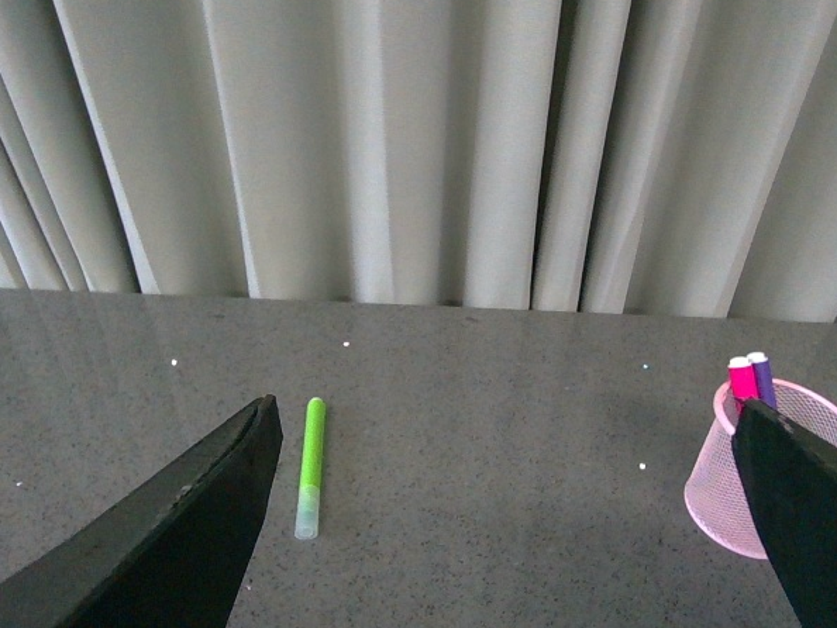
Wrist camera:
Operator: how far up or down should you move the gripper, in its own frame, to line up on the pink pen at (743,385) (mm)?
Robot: 169 mm down
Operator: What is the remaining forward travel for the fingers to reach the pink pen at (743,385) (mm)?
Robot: 223 mm
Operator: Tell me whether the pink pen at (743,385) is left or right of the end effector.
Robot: right
